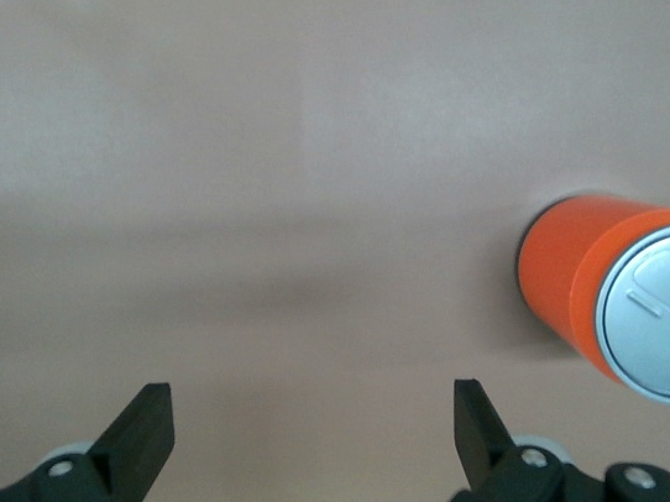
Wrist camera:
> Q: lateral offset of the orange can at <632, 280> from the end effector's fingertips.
262 mm right.
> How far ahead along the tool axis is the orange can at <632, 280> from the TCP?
About 245 mm.
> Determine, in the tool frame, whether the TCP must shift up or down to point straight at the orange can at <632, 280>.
Down.
